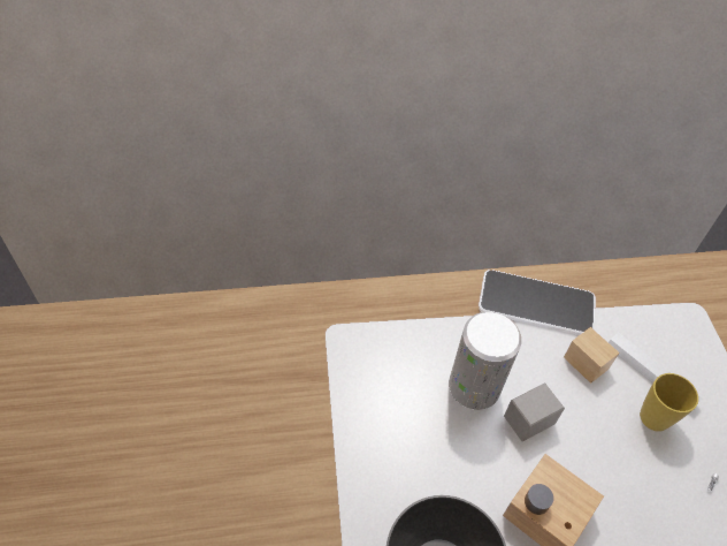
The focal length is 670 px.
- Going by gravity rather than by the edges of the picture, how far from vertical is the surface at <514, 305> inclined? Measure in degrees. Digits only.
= 90
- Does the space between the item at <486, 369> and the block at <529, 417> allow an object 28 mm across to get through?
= no
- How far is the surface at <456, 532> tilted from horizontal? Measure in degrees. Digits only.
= 50
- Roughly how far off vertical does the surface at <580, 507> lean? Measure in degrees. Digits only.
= 90
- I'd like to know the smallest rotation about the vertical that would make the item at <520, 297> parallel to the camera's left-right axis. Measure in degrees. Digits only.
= 14
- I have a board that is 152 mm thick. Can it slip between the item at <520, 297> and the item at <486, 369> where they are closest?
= no
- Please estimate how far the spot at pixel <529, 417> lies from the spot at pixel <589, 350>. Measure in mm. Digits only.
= 132
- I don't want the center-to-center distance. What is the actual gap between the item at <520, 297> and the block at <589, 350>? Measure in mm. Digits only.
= 12
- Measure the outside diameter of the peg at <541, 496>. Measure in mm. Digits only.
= 27
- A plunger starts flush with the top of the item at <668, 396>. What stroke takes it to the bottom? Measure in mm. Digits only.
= 62
